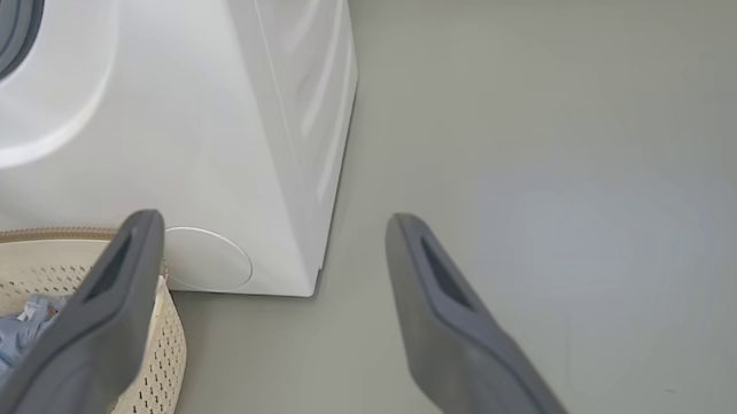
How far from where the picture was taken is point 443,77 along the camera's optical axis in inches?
34.44

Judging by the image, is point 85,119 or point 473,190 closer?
point 85,119

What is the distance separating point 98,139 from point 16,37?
10.5 centimetres

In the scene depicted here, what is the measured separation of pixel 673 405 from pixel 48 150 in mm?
556

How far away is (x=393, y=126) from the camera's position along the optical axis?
0.81 meters

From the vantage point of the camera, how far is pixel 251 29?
1.305ft

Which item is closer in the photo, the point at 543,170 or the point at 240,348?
the point at 240,348

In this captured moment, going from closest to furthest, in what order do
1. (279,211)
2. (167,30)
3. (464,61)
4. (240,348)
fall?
(167,30), (279,211), (240,348), (464,61)

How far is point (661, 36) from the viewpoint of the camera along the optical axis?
0.88 m

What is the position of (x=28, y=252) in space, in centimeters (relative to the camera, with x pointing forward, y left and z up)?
(55.5, 35.2, -5.2)

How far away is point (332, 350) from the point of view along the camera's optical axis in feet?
1.89

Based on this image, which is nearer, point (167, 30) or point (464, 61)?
point (167, 30)

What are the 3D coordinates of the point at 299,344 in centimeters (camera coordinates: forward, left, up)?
(58.4, 7.0, -13.5)

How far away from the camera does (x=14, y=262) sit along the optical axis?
0.56 metres

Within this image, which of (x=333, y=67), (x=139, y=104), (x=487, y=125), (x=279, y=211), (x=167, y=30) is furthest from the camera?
(x=487, y=125)

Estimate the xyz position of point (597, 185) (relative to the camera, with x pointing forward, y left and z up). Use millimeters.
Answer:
(690, -247, 27)

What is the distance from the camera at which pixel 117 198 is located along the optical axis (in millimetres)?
505

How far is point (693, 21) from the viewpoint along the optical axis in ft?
2.92

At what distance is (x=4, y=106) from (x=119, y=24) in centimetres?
17.9

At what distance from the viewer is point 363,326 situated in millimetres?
591

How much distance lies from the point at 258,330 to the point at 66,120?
28.5 cm

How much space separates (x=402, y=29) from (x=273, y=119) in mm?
603

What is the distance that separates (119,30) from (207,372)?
0.35 m
